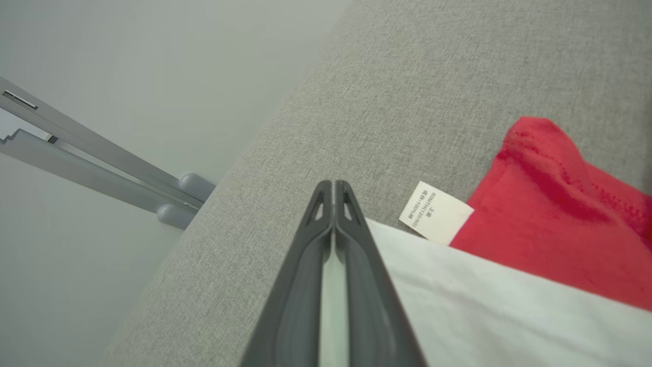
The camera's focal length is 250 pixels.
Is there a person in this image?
No.

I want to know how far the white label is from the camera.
About 138 mm.

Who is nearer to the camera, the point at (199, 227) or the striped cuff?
Can't see any striped cuff.

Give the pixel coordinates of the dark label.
No dark label in view.

